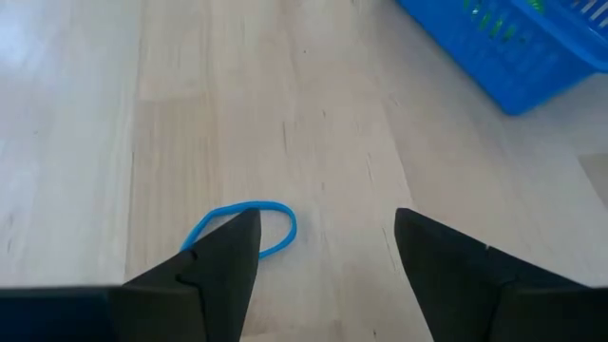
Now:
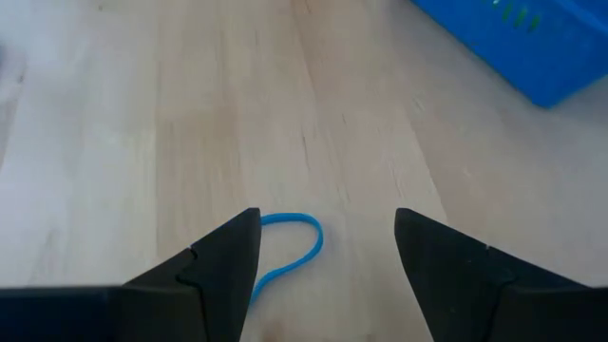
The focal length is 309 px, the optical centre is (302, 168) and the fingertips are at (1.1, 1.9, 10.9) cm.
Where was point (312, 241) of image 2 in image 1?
[285, 230]
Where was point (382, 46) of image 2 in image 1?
[365, 45]
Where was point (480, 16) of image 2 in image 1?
[459, 25]
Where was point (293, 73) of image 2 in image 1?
[276, 66]
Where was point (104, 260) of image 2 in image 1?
[67, 243]
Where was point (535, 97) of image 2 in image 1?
[506, 105]
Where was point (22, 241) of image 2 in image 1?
out of view
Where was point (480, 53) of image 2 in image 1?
[457, 60]
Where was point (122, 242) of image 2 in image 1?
[89, 226]
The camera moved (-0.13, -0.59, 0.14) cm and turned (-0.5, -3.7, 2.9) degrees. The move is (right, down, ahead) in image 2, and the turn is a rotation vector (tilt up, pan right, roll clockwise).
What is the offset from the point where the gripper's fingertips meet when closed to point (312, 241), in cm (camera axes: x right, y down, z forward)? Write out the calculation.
In image 1: (285, 230)
Lens distortion: small
Corrected for the turn = (285, 230) rotated by (0.5, 3.7, -2.9) degrees = (308, 227)
Shift in y = 227 - 241 = -14 px
Pixels from centre = 227 - 168 = 59 px
Depth = (focal length × move down - pixels from centre × move ahead) / shift = (309 × (-0.59) - 59 × 0.14) / (-14) = (-182.31 - 8.26) / (-14) = -190.57 / (-14) = 13.6 cm
Right of the camera = (x - centre x) × depth / focal length = (312 - 302) × 13.6 / 309 = 0.4 cm
Down from the camera = (y - centre y) × depth / focal length = (241 - 168) × 13.6 / 309 = 3.2 cm
From the fingertips = (right, down, depth) - fingertips = (0.4, 3.2, 13.6) - (1.1, 1.9, 10.9) = (-0.7, 1.3, 2.7) cm
If I closed now, would that point be between the fingertips? no
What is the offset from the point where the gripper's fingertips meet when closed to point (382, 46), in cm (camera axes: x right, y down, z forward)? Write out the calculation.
In image 1: (365, 45)
Lens distortion: small, but the parallax is too slight for a reliable depth
Estimated depth ≈ 19.0 cm
Right of the camera = (x - centre x) × depth / focal length = (382 - 302) × 19.0 / 309 = 4.9 cm
Down from the camera = (y - centre y) × depth / focal length = (46 - 168) × 19.0 / 309 = -7.5 cm
From the fingertips = (right, down, depth) - fingertips = (4.9, -7.5, 19.0) - (1.1, 1.9, 10.9) = (3.8, -9.4, 8.1) cm
If I closed now, would that point be between the fingertips? no
